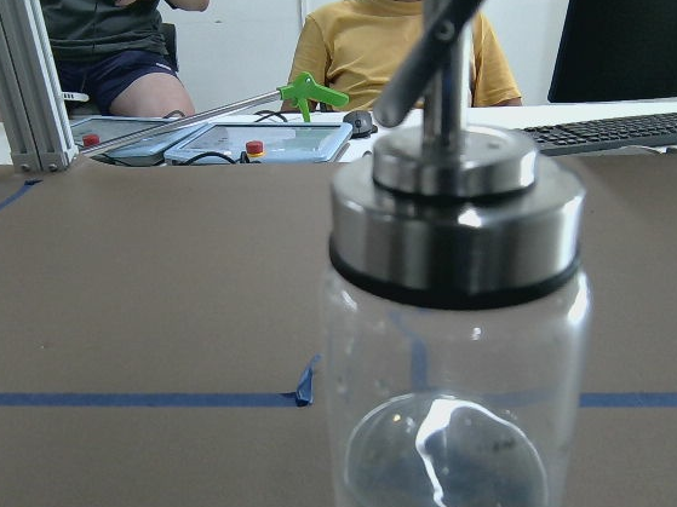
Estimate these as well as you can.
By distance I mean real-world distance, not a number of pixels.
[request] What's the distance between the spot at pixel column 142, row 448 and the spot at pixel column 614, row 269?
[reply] 13.3 inches
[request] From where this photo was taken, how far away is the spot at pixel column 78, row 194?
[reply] 23.2 inches
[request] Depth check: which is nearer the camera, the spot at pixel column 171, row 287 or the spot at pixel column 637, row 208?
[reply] the spot at pixel column 171, row 287
